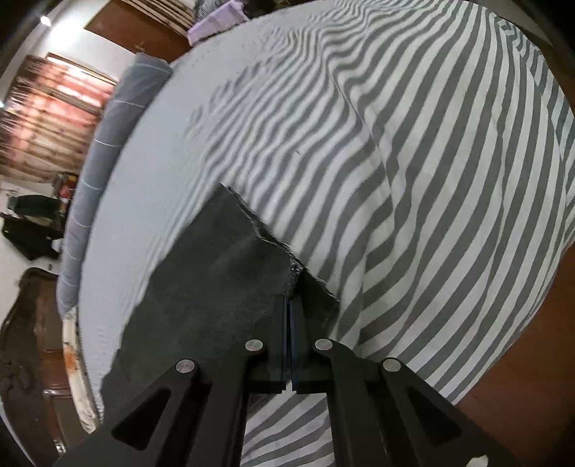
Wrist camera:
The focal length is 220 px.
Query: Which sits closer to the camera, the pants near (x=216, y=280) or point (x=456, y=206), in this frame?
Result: point (x=456, y=206)
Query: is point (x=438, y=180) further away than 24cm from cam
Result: no
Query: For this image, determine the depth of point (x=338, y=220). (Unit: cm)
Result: 12.2cm
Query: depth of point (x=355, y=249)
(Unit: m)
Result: 0.117m
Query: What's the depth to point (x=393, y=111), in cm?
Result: 11.5cm
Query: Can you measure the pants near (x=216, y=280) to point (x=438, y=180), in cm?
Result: 16.8cm
